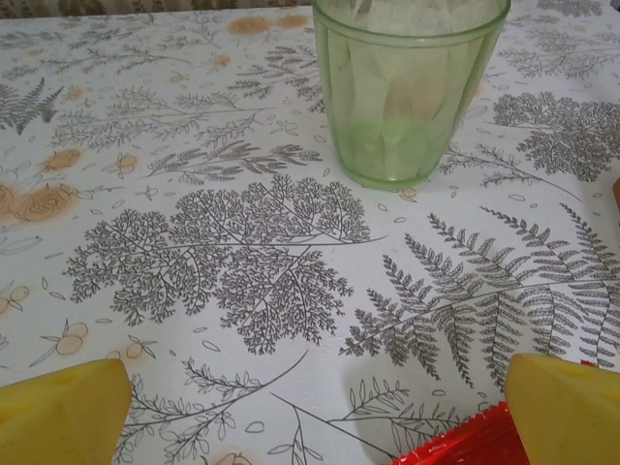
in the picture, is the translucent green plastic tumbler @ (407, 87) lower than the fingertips No.
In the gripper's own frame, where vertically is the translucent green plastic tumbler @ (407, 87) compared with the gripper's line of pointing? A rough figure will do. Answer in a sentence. The TCP, moving up or down in the tool frame to center on the translucent green plastic tumbler @ (407, 87), needs to go 6 cm up.
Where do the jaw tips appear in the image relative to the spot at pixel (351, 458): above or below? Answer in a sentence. The jaw tips appear above the spot at pixel (351, 458) in the image.
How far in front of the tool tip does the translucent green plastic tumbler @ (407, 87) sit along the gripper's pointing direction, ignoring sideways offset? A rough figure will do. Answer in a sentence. The approach-axis offset between the TCP and the translucent green plastic tumbler @ (407, 87) is 9 cm.
